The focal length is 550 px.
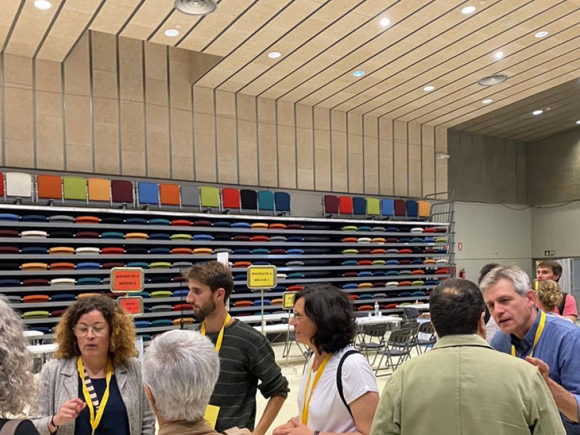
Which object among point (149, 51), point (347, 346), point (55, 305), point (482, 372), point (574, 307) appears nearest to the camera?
point (482, 372)

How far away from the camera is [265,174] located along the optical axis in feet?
40.5

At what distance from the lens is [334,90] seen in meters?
11.9

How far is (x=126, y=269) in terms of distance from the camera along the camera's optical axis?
20.9ft

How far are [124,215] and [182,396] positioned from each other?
29.0ft

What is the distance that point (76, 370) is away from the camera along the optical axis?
7.89 feet

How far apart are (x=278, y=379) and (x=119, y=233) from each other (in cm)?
785

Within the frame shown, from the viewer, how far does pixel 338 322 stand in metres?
2.15

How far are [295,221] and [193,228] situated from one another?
8.24 ft

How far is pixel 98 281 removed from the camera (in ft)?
31.2

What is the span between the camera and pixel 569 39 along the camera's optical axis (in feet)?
30.3

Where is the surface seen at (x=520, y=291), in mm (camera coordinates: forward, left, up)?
(2177, -926, -297)

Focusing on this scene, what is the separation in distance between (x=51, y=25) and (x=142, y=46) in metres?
2.50

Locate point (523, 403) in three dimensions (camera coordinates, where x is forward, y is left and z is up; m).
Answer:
(1.58, -0.68, -0.54)

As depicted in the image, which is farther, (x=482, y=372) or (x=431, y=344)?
(x=431, y=344)

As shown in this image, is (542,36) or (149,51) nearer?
(542,36)

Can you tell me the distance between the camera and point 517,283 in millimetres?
2172

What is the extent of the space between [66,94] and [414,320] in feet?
24.7

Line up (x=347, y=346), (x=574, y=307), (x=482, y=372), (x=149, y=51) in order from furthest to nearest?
(x=149, y=51)
(x=574, y=307)
(x=347, y=346)
(x=482, y=372)

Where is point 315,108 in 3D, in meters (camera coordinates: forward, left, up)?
(13.19, -0.62, 2.62)

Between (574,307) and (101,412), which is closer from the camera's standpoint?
(101,412)

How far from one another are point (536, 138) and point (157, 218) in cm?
1376

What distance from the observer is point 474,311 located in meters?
1.73
